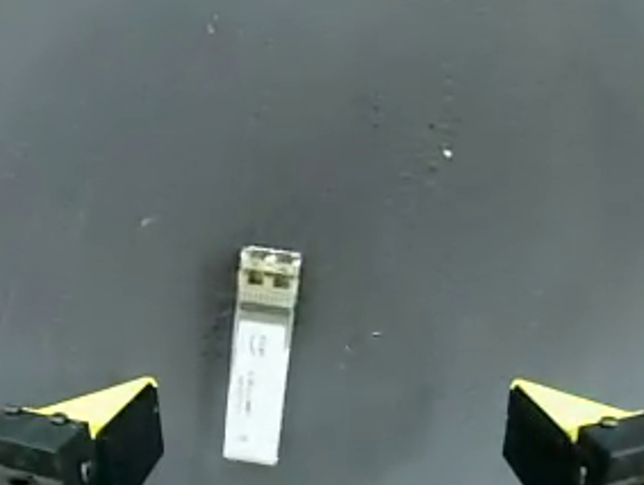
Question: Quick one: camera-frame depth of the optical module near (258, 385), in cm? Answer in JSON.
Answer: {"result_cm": 11.6}

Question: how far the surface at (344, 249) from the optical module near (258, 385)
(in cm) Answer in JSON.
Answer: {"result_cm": 4.1}

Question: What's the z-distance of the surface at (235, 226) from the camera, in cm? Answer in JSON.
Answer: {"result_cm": 12.2}

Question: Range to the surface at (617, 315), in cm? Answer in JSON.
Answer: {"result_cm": 12.4}

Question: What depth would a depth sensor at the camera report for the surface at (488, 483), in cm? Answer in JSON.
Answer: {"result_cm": 12.5}

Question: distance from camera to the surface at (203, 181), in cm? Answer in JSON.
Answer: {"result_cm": 12.2}

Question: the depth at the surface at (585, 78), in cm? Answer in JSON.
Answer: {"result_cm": 12.1}

